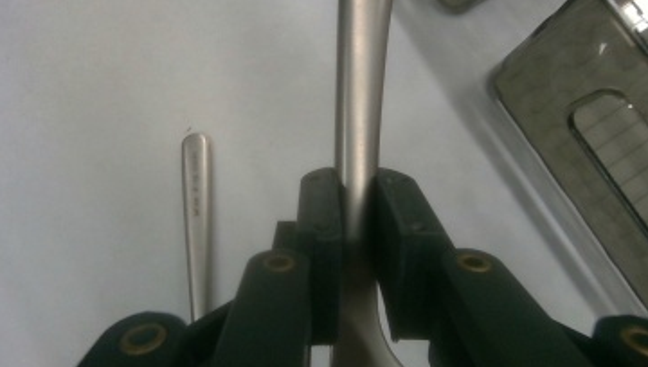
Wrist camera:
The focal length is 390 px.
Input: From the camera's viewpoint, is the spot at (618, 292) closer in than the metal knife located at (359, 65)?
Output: No.
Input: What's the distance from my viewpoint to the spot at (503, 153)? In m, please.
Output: It's roughly 0.190 m from the lens.
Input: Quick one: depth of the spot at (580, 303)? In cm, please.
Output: 18.3 cm or so.
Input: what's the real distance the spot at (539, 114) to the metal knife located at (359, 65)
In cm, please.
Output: That's roughly 12.3 cm.
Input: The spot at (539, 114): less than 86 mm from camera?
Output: No.
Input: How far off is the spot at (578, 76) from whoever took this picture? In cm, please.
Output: Maybe 14.2 cm.
